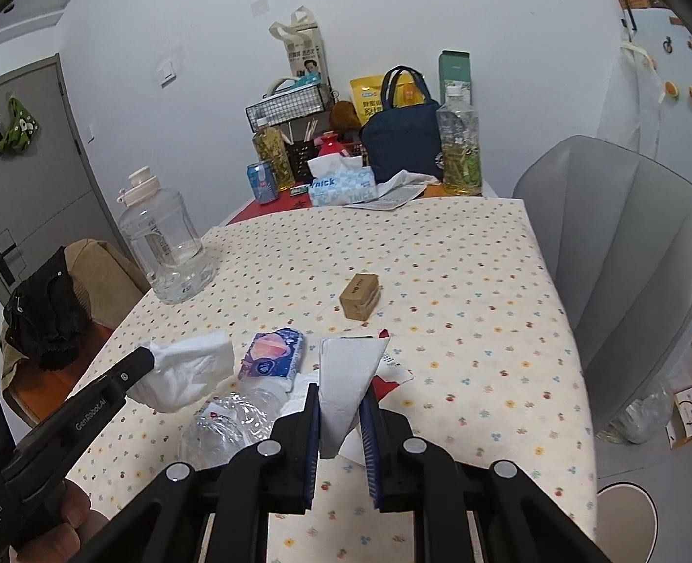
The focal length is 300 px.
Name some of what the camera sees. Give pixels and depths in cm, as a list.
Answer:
- desk (460, 291): 34.0 cm
- folded paper (345, 369): 11.7 cm
- small box (361, 295): 31.7 cm
- wrapper (272, 354): 28.4 cm
- crushed bottle (235, 423): 20.3 cm

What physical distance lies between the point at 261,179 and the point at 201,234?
29.67 inches

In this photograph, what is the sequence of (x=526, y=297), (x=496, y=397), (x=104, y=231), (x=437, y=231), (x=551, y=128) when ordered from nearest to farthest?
(x=496, y=397) < (x=526, y=297) < (x=437, y=231) < (x=551, y=128) < (x=104, y=231)

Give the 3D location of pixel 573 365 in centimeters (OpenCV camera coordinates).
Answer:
(22.2, 7.4, 22.1)

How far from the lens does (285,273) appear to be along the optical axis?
1.467 feet

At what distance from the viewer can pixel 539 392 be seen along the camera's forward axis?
0.210 m

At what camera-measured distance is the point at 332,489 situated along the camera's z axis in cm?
18.4

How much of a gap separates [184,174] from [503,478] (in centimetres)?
144.9

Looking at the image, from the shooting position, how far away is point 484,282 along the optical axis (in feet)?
1.130

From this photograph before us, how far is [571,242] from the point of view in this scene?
50.7 cm

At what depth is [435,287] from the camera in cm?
35.5

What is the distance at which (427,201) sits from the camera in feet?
1.821

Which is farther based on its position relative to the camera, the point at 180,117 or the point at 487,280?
the point at 180,117

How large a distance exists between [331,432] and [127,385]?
0.477 feet

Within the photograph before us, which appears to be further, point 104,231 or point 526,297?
point 104,231

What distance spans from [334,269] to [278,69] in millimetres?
872

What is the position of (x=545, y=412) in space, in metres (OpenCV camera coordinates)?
(0.169, 0.104, 0.193)

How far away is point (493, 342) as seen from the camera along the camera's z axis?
0.269 metres
